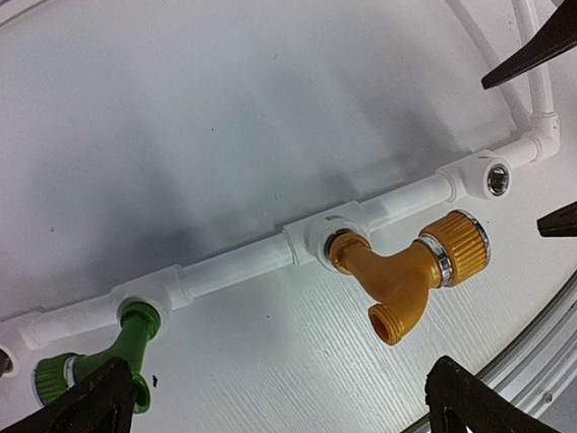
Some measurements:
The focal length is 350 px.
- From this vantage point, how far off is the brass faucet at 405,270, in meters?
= 0.162
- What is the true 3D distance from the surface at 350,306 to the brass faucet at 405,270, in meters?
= 0.134
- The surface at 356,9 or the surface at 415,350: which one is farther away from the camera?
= surface at 356,9
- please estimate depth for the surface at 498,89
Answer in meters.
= 0.333
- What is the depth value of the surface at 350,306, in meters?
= 0.285
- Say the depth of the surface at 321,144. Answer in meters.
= 0.307
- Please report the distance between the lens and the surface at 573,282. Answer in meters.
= 0.297
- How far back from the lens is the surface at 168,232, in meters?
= 0.287
